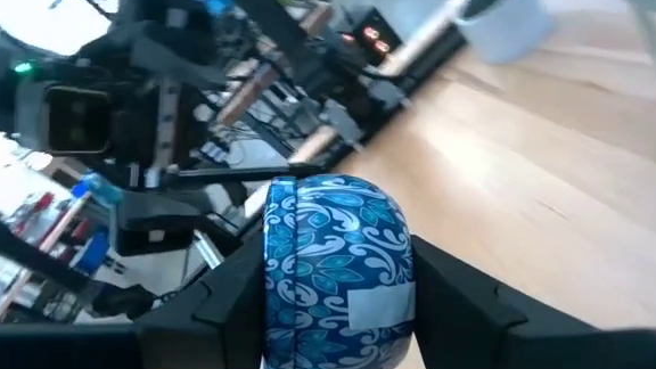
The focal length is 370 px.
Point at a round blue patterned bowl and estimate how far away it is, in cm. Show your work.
Location: (338, 262)
Edge pixels: (265, 282), (412, 282)
Apparent span = 412 - 265 = 147 px
Physical span ~ 3.5 cm
Depth = focal length * physical span / apparent span = 370 * 3.5 / 147 = 8.8 cm
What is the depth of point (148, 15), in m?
0.236
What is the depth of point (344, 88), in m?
0.602
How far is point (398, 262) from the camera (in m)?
0.087
